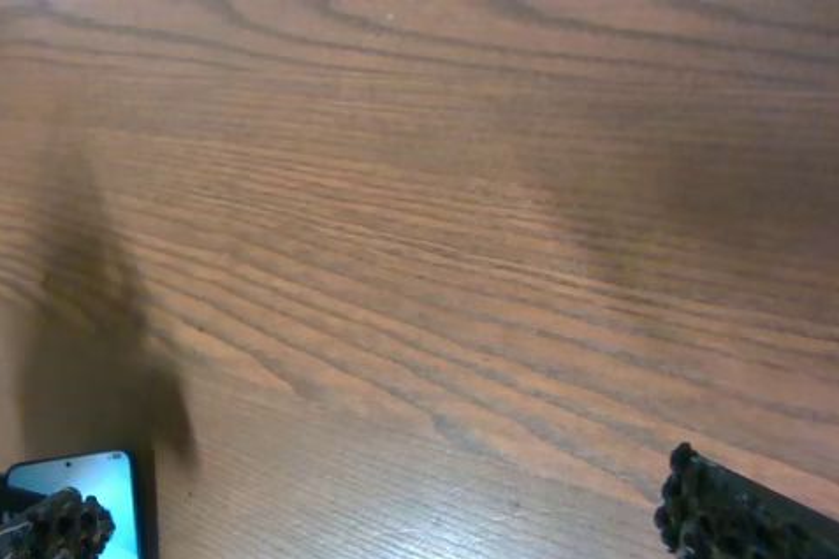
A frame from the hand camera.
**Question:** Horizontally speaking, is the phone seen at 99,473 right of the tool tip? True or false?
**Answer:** False

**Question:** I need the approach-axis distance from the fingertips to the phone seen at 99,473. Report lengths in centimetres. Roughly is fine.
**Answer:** 20 cm

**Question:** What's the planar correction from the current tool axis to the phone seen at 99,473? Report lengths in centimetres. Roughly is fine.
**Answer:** Left 16 cm and down 16 cm

